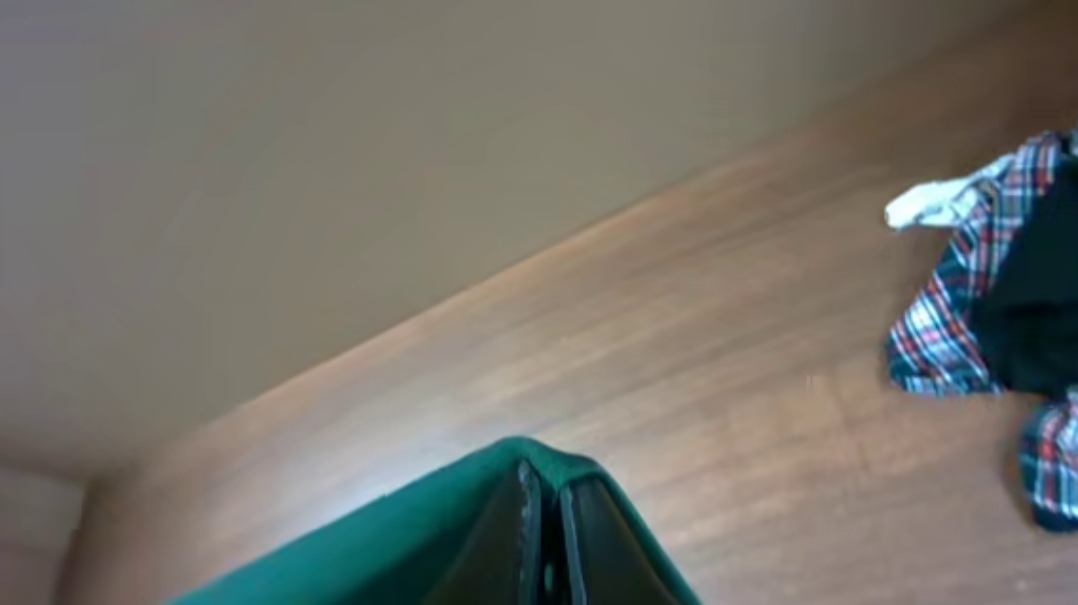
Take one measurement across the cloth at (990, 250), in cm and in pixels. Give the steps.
Actual span: about 22.8 cm
Opposite edges: (931, 394), (1037, 137)
Span in the image = sqrt((1037 - 931)^2 + (394 - 137)^2) = 278 px
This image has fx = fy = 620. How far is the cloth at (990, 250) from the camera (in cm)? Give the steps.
Depth = focal length * actual span / span in the image = 620 * 22.8 / 278 = 50.8 cm
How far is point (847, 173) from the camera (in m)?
0.64
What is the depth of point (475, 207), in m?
0.69
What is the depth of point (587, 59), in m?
0.57
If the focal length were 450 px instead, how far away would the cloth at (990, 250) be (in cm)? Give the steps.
Depth = focal length * actual span / span in the image = 450 * 22.8 / 278 = 36.9 cm
